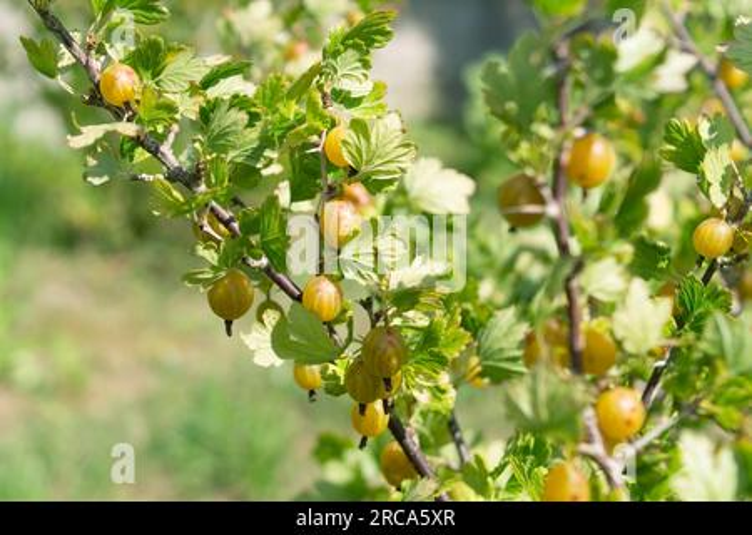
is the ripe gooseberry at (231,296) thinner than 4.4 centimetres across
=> Yes.
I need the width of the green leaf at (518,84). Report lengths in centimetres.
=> 3.4 centimetres.
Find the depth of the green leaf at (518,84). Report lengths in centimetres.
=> 59.1 centimetres.
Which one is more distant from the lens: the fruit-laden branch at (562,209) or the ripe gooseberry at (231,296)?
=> The ripe gooseberry.
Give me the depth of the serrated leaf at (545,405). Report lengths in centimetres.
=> 54.1 centimetres.
